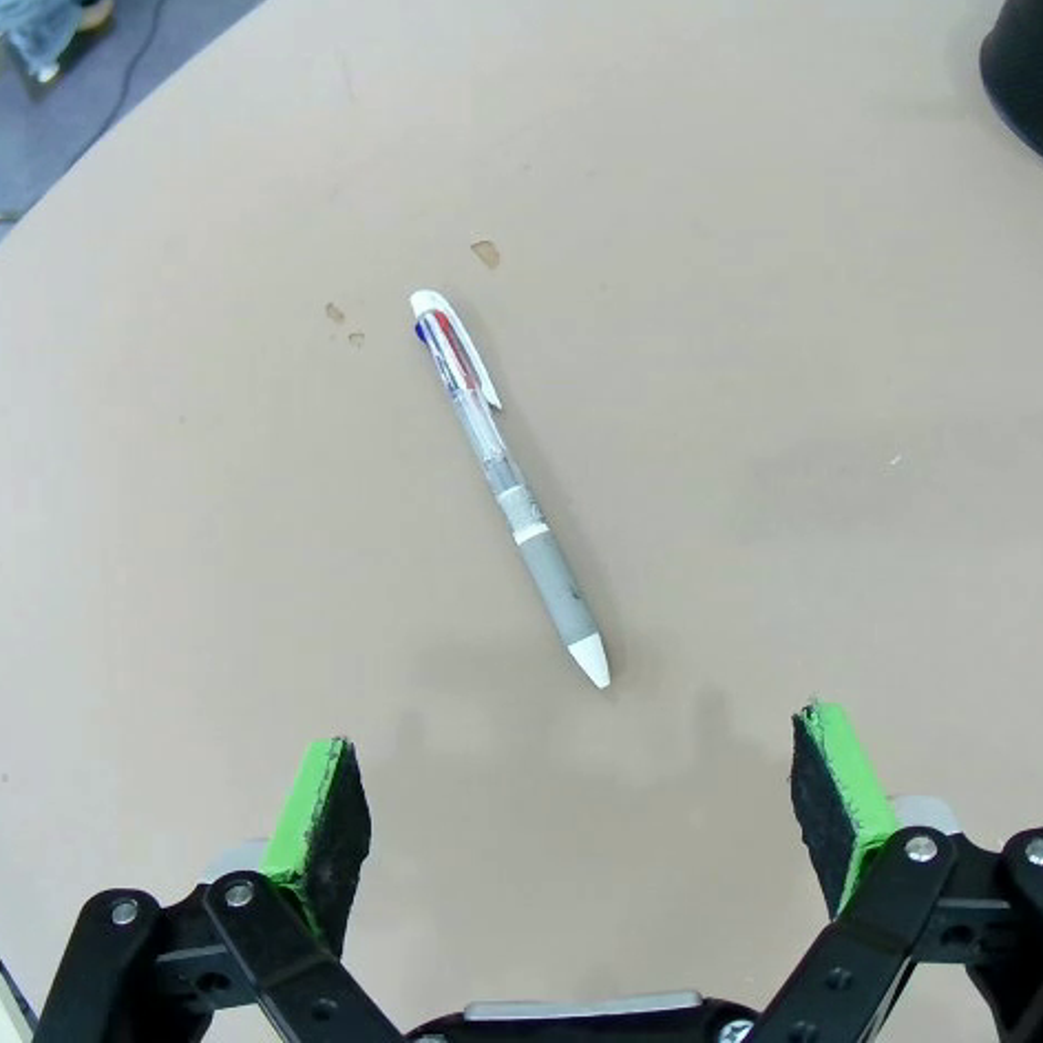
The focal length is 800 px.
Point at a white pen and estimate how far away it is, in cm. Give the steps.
Pixel: (509, 487)
Opposite edges: (423, 290), (607, 685)
Apparent size = √((607 − 423)² + (685 − 290)²) = 436 px
True size ≈ 14.2 cm
Distance from the camera = focal length × true size ÷ apparent size = 800 × 14.2 ÷ 436 = 26.1 cm
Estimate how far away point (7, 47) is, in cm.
150.3
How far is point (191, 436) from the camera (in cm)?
27.8
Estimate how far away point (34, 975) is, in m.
0.273
